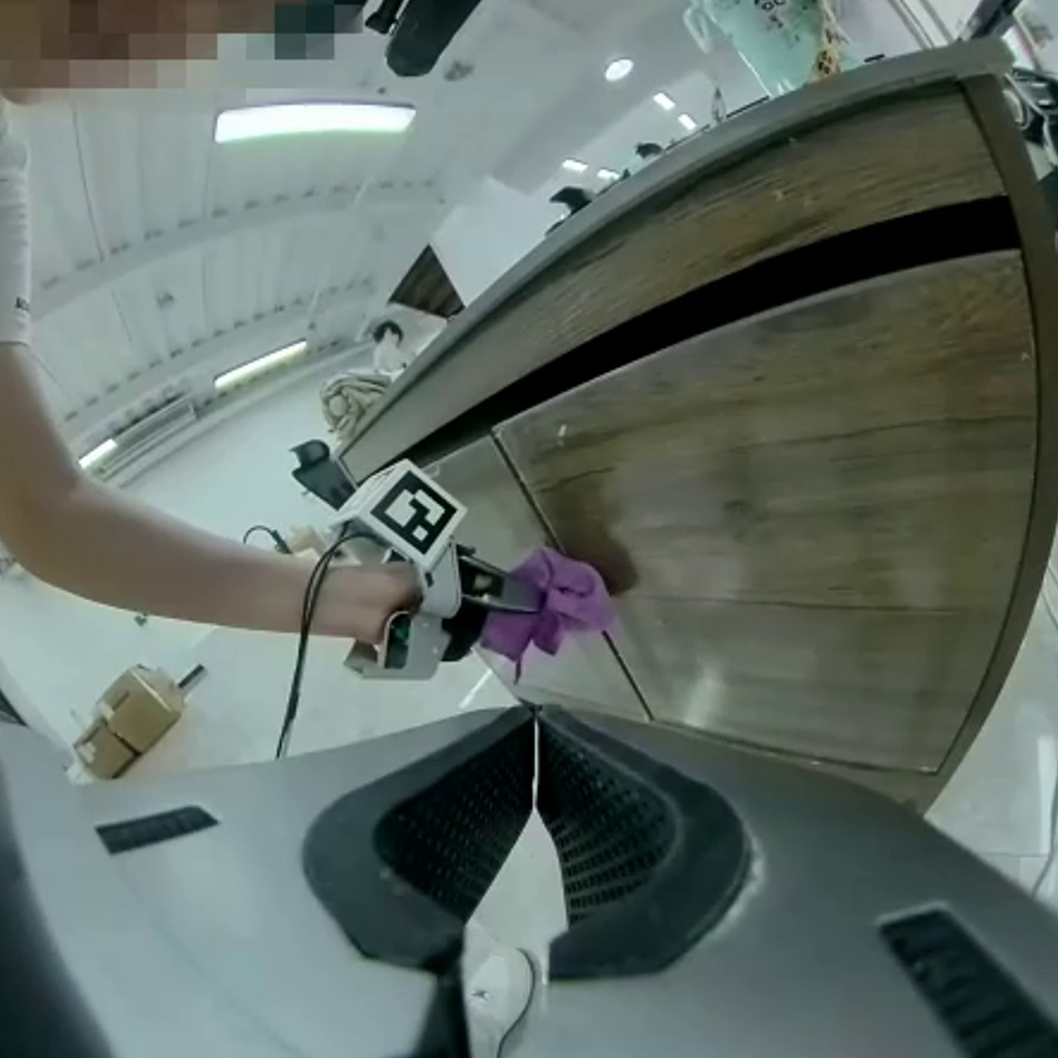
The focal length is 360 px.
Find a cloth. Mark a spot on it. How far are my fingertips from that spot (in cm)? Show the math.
Where the fingertips would meet: at (514, 703), depth ≈ 10.7 cm
Cloth: at (576, 607), depth ≈ 34.7 cm
Forward = object depth - fingertip depth = 34.7 - 10.7 = 24.0 cm
Right of the fingertips ≈ 4.6 cm
Down from the fingertips ≈ 2.0 cm
Straight-line distance = √(forward² + right² + down²) = √(24.0² + 4.6² + 2.0²) = 24.5 cm
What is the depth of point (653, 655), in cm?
38.0
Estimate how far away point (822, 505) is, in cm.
18.4
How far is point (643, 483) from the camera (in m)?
0.258
